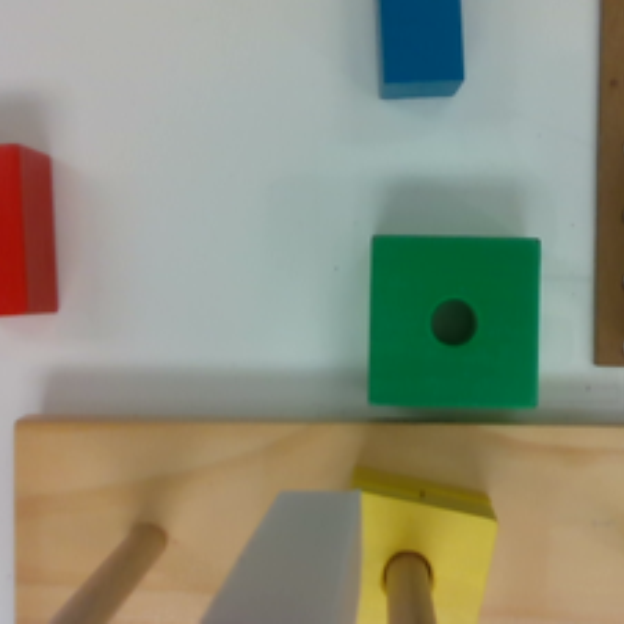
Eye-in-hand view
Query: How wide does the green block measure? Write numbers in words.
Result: six centimetres
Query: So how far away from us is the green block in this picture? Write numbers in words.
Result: thirty centimetres
